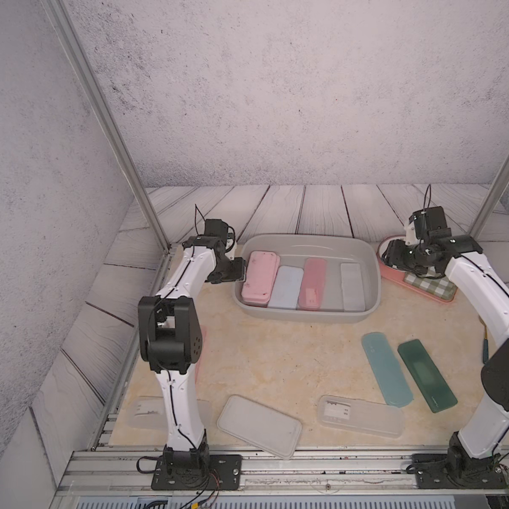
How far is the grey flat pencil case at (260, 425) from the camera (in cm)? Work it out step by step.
Edges: (221, 409), (298, 441)
Real size ≈ 20.9 cm
Size in pixels = √((298 − 221)² + (441 − 409)²) = 83 px
Focal length ≈ 320 px
Distance from the camera = focal length × real size / size in pixels = 320 × 20.9 / 83 = 80.6 cm
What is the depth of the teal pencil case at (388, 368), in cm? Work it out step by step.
Edges: (373, 331), (402, 406)
Real size ≈ 21.9 cm
Size in pixels = √((402 − 373)² + (406 − 331)²) = 80 px
Distance from the camera = focal length × real size / size in pixels = 320 × 21.9 / 80 = 87.6 cm
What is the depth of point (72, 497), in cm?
71.6
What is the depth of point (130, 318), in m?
1.02
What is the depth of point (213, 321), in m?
1.03
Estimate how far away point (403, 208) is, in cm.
115.5
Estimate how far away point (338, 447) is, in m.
0.80
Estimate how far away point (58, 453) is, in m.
0.73
